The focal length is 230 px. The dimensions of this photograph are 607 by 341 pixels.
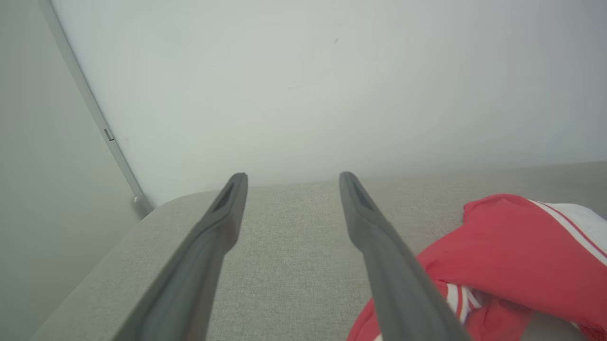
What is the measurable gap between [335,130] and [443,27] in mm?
320

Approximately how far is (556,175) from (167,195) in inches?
38.14

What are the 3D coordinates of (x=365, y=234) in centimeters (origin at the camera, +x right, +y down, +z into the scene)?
(2.1, 2.4, 7.8)

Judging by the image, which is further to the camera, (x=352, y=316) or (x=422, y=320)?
(x=352, y=316)

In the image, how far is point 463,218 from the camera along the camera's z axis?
0.992ft

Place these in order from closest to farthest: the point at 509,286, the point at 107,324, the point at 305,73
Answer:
the point at 509,286 → the point at 107,324 → the point at 305,73

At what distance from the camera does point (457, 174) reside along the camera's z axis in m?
0.422

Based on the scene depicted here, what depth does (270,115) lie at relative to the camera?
1.982ft

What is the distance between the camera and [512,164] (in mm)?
599

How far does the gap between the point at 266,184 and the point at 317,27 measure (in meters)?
0.436

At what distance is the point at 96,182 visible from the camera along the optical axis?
61.8 cm

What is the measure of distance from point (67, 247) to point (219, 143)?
1.434 feet

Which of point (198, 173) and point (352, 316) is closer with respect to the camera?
point (352, 316)

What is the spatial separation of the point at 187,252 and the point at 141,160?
0.795 m

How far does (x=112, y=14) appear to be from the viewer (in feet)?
1.720

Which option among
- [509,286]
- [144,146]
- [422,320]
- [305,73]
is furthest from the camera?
[144,146]

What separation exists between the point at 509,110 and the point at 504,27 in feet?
0.623

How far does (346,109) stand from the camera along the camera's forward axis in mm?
578

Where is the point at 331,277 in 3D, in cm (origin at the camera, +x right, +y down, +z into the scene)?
(3.3, 12.8, 25.8)

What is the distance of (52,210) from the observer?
502mm

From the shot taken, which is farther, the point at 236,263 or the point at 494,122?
the point at 494,122

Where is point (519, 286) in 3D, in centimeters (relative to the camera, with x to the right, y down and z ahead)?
(17.3, 9.8, 17.6)

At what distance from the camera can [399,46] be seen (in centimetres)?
50.5
